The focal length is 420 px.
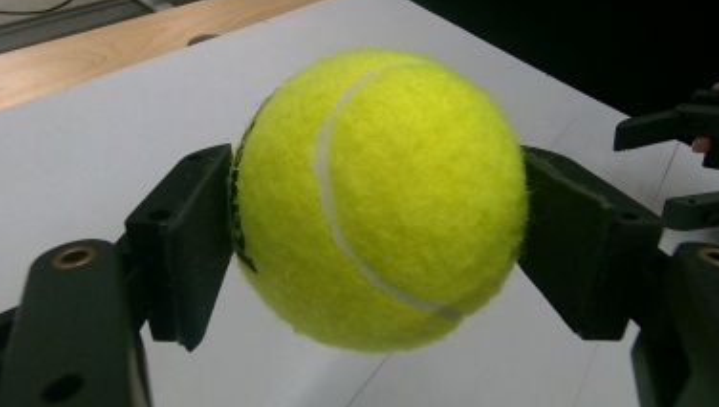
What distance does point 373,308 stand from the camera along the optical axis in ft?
0.28

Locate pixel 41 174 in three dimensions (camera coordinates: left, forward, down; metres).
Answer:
(0.197, 0.248, -0.018)

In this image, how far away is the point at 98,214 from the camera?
0.779ft

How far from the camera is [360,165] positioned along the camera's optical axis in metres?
0.08

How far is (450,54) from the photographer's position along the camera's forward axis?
1.518ft

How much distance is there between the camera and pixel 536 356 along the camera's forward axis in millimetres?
242

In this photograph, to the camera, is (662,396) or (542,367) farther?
(542,367)

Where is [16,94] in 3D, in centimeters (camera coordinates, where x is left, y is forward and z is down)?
(27.3, 31.9, -8.7)

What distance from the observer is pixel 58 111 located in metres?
0.29

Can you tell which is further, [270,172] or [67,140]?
[67,140]

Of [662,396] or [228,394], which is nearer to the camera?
[662,396]

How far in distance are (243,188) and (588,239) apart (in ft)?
0.23

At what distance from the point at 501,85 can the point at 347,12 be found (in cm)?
19.2

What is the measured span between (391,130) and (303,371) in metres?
0.16

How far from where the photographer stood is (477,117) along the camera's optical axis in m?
0.09

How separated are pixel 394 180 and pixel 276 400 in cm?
15.9

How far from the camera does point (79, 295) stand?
0.06 m
